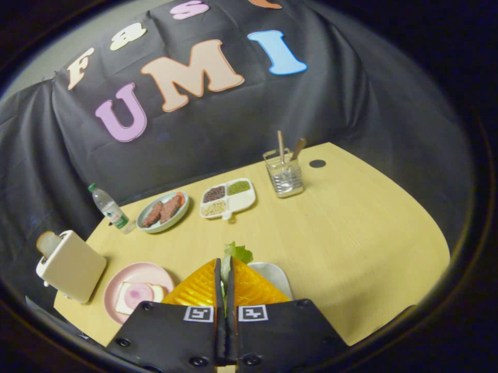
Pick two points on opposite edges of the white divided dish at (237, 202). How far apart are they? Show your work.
Physical size ≈ 17.0 cm
Edge pixels: (199, 209), (255, 192)
Size in the image = √((255 − 199)² + (209 − 192)²) = 59 px
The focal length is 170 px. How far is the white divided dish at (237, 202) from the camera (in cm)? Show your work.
Depth = focal length × physical size / size in the image = 170 × 17.0 / 59 = 49.0 cm
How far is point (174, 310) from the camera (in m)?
0.060
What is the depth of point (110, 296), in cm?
25.7
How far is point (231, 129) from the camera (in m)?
0.679
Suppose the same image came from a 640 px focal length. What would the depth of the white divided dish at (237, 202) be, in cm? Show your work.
Depth = focal length × physical size / size in the image = 640 × 17.0 / 59 = 184.4 cm
